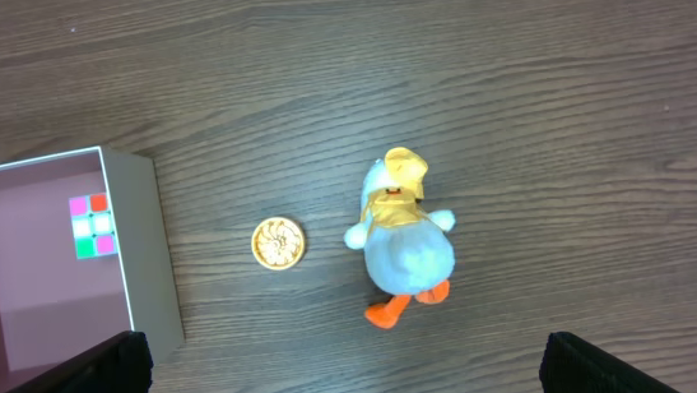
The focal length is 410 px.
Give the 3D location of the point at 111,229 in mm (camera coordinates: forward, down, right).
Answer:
(362, 29, -212)

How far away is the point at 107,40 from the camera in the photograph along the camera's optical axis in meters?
0.43

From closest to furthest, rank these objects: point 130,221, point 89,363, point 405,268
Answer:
point 89,363
point 405,268
point 130,221

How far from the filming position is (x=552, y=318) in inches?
16.18

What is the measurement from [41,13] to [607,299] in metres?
0.65

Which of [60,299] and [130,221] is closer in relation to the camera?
[130,221]

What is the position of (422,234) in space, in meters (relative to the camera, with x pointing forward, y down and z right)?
(0.346, 0.031, 0.062)

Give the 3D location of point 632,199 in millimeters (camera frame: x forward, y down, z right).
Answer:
(414, 3, 282)

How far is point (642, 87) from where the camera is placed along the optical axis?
1.371 ft

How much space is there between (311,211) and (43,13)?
353 millimetres

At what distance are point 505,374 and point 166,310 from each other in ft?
1.10

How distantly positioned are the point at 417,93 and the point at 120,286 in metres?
0.36

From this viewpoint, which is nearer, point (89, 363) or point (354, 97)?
point (89, 363)

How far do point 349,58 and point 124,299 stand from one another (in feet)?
1.11

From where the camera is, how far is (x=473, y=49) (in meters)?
0.42

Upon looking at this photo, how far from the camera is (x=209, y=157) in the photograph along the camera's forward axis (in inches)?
16.54

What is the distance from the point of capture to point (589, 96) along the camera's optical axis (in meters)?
0.42

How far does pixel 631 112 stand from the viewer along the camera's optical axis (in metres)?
0.42

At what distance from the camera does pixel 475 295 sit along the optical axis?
413mm

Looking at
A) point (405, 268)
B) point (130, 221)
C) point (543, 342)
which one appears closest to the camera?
point (405, 268)

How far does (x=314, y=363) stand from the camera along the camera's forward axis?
1.352 ft

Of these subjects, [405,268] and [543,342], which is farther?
[543,342]

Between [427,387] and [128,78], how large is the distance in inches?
17.29
